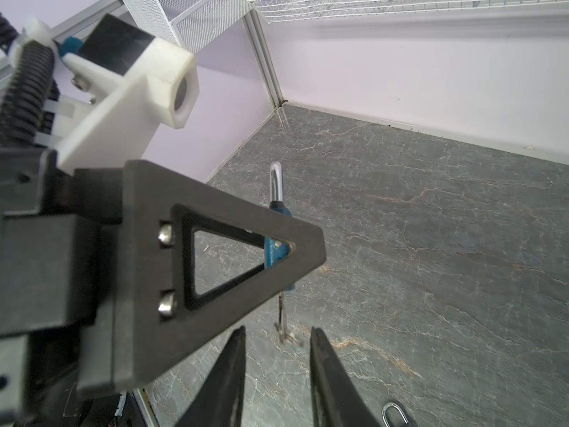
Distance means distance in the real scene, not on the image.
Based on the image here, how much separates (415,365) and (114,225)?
0.39 metres

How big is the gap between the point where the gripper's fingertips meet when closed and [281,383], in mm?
323

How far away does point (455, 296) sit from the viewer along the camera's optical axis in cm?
35.5

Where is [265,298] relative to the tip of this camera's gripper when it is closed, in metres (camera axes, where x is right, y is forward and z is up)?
(-0.003, -0.004, 0.017)

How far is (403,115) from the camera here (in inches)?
22.54

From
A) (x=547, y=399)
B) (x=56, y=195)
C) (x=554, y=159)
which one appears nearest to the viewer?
(x=56, y=195)

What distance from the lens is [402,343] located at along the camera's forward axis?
1.126 ft

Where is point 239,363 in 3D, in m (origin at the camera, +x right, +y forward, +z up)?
(-0.016, 0.083, -0.048)

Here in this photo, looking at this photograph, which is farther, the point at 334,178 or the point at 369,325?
the point at 334,178

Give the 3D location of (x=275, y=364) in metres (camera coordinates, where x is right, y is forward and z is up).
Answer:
(-0.015, 0.375, -0.217)

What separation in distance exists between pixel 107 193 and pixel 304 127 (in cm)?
65.0

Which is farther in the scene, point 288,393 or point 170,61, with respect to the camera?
point 288,393

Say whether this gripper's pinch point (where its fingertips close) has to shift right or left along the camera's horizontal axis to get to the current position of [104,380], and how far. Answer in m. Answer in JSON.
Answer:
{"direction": "left", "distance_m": 0.045}

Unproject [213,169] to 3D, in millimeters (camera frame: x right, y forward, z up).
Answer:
(-211, 694, 122)

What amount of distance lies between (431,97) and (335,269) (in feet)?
1.30

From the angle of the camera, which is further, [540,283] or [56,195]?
[540,283]

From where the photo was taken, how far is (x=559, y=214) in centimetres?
37.2

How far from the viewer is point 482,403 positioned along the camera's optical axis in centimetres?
29.2

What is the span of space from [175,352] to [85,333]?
0.082ft

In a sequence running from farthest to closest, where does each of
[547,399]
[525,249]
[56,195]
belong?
[525,249]
[547,399]
[56,195]

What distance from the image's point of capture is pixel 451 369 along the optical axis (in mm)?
315

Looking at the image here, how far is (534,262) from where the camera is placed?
0.35 metres

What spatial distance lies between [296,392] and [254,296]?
33.4cm

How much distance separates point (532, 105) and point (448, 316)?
0.37 metres

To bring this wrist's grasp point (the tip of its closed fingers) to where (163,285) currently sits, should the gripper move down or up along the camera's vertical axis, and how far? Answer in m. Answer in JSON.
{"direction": "up", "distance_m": 0.026}

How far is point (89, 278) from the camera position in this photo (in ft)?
0.21

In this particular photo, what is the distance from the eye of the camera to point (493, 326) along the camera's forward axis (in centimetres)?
32.5
